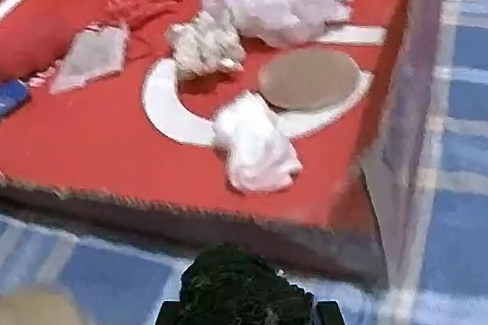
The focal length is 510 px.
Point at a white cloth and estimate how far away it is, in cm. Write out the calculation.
Location: (260, 156)
Endpoints: (226, 161), (280, 132)
Apparent size = sqrt((280 - 226)**2 + (161 - 132)**2) = 61 px
Real size ~ 2.7 cm
Distance = focal length * real size / apparent size = 510 * 2.7 / 61 = 22.6 cm
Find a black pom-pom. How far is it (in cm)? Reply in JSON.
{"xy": [247, 318], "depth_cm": 10.8}
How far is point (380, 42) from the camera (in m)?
0.297
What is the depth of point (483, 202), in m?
0.198
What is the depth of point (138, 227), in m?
0.210
